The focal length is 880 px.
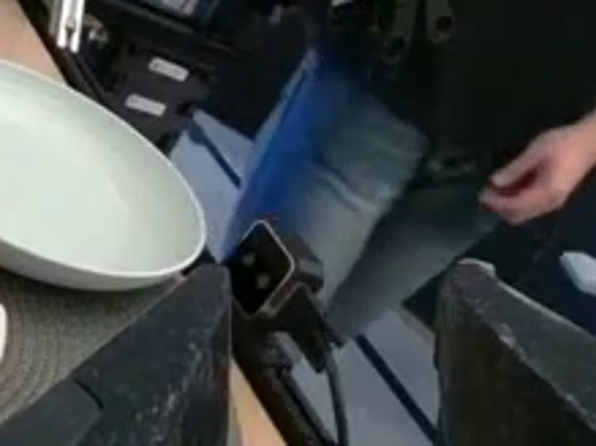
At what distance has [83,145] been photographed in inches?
21.31

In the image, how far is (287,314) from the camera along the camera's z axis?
488mm

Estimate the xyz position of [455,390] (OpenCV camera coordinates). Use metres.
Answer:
(0.017, 0.018, 0.098)

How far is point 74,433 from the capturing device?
0.214ft

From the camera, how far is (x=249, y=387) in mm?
466

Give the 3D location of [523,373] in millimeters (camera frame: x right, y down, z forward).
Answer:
(20, 13, 80)

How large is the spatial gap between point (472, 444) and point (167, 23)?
791 mm

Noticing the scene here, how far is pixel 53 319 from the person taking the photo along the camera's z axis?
1.302 feet

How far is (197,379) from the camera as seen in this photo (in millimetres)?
78

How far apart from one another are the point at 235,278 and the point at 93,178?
0.346ft

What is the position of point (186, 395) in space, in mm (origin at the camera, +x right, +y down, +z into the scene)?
(-9, 14, 74)

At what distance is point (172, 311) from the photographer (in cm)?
9.1

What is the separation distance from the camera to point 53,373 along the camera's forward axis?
375mm

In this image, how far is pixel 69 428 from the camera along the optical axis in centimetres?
6.6
